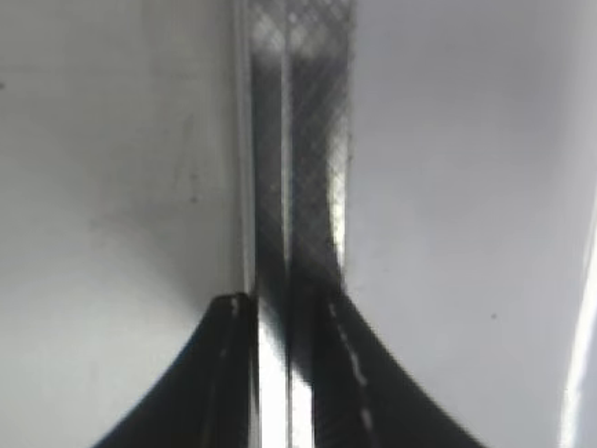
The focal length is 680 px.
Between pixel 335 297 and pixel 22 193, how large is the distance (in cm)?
5.6

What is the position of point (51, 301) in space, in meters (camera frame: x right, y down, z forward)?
(-0.046, 0.014, 0.125)

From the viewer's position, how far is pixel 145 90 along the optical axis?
0.355 ft

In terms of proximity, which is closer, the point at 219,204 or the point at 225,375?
the point at 225,375

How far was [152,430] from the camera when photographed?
7.8 centimetres

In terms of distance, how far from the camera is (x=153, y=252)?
0.409ft

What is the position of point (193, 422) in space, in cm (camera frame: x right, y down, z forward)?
(-1.2, 2.3, 8.0)

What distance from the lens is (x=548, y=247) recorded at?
13.9 cm

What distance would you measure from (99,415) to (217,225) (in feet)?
0.157

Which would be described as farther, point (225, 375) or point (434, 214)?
point (434, 214)

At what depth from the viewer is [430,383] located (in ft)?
0.487

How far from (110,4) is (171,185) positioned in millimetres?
33

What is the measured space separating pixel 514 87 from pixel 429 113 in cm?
1.6

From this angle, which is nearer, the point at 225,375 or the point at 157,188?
the point at 225,375

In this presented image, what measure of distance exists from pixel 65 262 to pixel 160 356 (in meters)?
0.027

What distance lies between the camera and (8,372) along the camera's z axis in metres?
0.130

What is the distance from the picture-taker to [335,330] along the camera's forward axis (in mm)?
103

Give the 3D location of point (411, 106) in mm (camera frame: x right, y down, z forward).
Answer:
(20, -21, 119)

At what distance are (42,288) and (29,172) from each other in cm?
2.3

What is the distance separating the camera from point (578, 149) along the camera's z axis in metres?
0.131

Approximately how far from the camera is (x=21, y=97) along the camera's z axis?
0.107m
